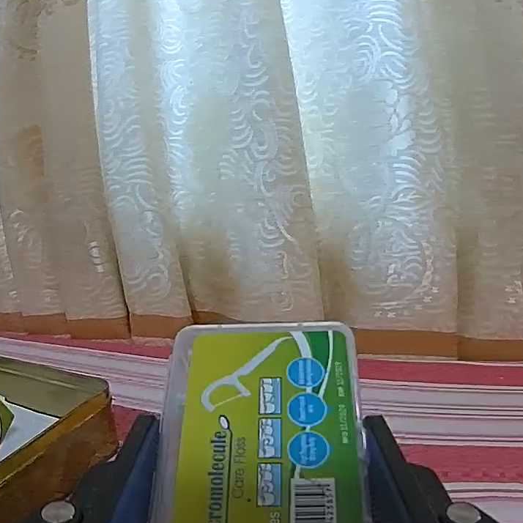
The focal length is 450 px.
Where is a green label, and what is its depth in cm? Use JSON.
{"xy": [266, 510], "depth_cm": 9.2}
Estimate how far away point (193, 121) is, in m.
0.497
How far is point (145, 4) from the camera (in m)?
0.448
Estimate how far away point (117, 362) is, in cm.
49.9
